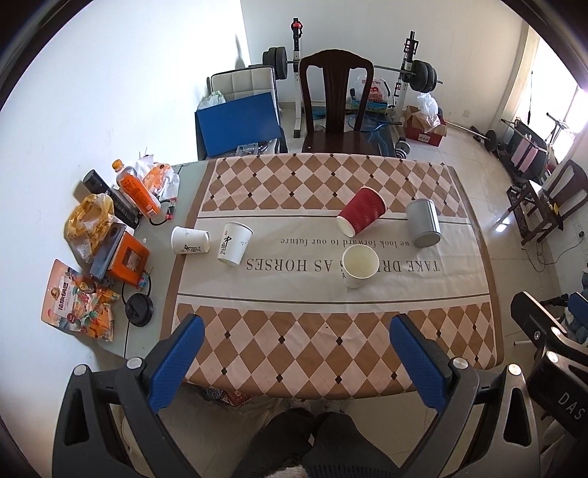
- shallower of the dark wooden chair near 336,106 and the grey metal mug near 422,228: grey metal mug
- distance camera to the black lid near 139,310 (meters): 0.48
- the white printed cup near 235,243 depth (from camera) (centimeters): 52
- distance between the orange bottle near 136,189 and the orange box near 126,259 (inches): 8
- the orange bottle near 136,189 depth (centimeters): 53
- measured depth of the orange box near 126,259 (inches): 19
